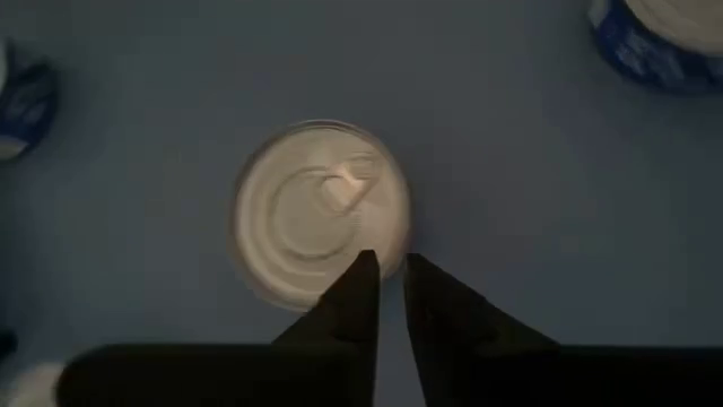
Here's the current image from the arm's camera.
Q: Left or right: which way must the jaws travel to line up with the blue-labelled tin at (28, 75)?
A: Left.
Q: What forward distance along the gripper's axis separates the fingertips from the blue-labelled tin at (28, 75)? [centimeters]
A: About 15.1 cm.
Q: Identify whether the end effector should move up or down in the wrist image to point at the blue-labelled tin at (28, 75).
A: Up.
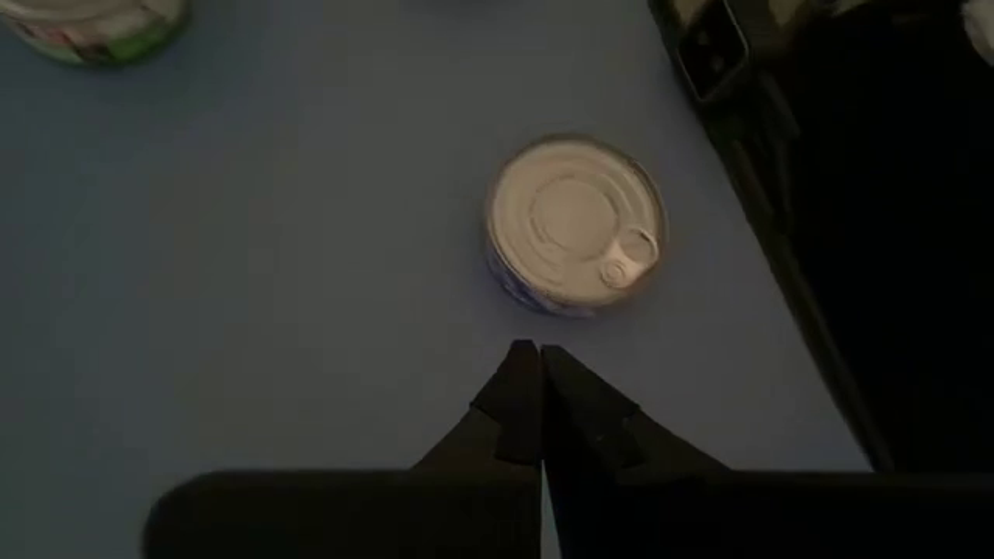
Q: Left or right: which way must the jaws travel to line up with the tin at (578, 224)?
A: Right.
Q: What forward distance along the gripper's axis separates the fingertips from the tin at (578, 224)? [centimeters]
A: About 13.2 cm.
